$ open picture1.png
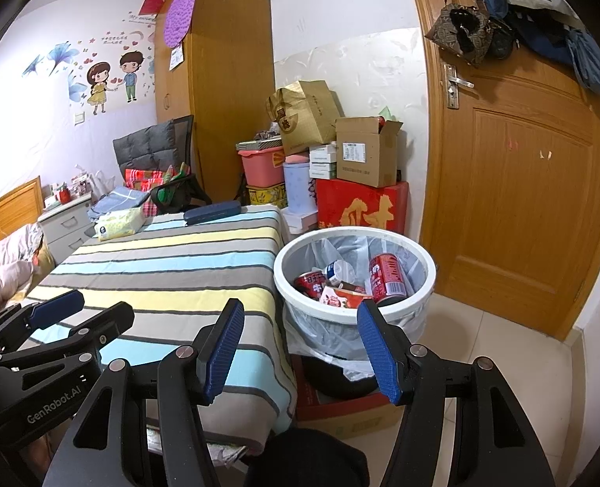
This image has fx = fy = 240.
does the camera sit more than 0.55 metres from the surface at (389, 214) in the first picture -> Yes.
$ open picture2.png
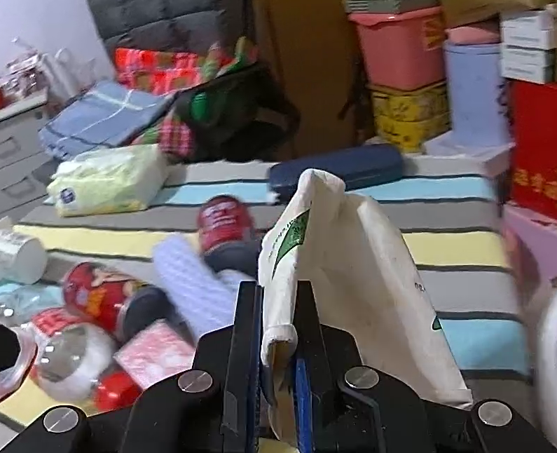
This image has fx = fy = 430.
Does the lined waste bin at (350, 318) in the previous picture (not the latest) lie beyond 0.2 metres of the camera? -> Yes.
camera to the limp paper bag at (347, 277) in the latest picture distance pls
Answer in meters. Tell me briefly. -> The limp paper bag at (347, 277) in the latest picture sits about 0.135 metres away.
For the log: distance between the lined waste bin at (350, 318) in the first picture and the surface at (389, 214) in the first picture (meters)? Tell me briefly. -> It's about 0.744 metres.
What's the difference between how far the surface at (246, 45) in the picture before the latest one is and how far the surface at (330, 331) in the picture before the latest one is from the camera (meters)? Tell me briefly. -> 0.727 metres, approximately.
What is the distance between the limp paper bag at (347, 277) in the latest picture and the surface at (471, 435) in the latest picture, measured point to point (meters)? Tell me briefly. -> Somewhere around 0.074 metres.
